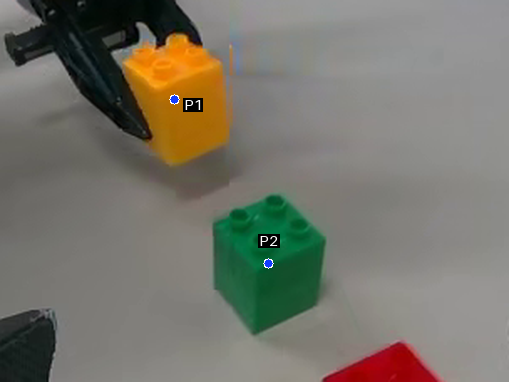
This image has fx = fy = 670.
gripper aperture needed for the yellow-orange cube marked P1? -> ~3.5 centimetres
